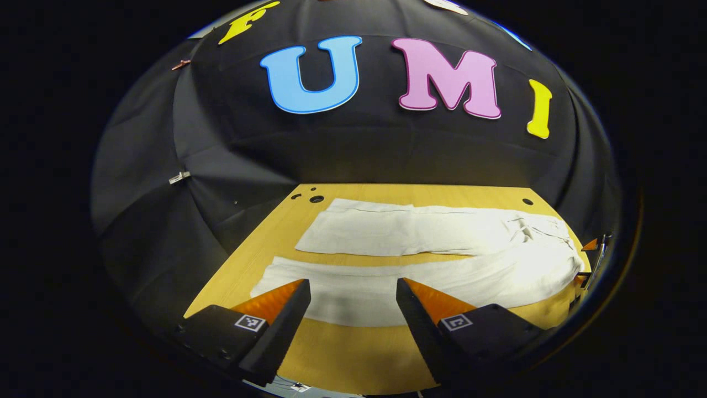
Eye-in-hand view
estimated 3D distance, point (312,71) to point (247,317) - 21.9 inches
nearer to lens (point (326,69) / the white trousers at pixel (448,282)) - the white trousers at pixel (448,282)
